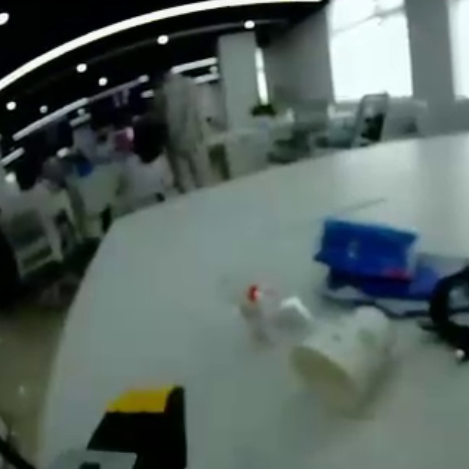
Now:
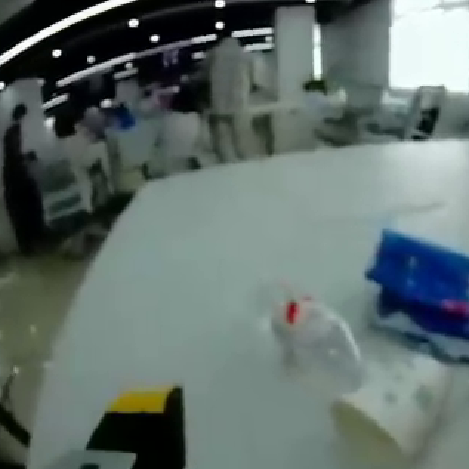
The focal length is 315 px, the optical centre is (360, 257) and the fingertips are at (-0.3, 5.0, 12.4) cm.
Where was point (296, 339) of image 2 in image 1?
[262, 319]
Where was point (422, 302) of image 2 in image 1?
[365, 273]
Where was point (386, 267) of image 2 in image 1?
[331, 250]
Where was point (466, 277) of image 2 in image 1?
[403, 248]
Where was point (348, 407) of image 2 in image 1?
[302, 349]
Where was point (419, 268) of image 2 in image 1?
[360, 247]
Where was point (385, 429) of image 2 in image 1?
[335, 362]
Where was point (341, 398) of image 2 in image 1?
[296, 345]
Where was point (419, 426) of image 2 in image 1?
[368, 362]
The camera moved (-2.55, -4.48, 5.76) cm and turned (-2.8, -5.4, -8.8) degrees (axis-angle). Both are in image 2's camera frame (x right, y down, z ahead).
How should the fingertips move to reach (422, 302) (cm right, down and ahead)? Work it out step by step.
Match in image 1: (365, 273)
Lens distortion: small
With the camera's turn undone = (365, 273) rotated by (2.8, 5.4, 8.8) degrees = (393, 261)
Shift in y = 261 − 302 = -41 px
Pixels from centre = 261 − 257 = 4 px
Depth = (focal length × move down − pixels from centre × move ahead) ÷ shift = (315 × (-4.48) − 4 × 5.76) ÷ (-41) = (-1411.2 − 23.04) ÷ (-41) = -1434.24 ÷ (-41) = 35.0 cm
Right of the camera ≈ 7.1 cm
Down from the camera ≈ 5.1 cm
From the fingertips = (right, down, depth) − fingertips = (7.1, 5.1, 35.0) − (-0.3, 5.0, 12.4) = (7.4, 0.1, 22.6) cm
Would closing now pinch that exact spot? no
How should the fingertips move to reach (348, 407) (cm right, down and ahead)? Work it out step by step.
Match in image 1: (302, 349)
Lens distortion: too large to triangulate
Depth by eye ≈ 19.8 cm
Right of the camera ≈ -0.8 cm
Down from the camera ≈ 10.3 cm
From the fingertips = (right, down, depth) − fingertips = (-0.8, 10.3, 19.8) − (-0.3, 5.0, 12.4) = (-0.5, 5.3, 7.4) cm
Would closing now pinch that exact spot? no
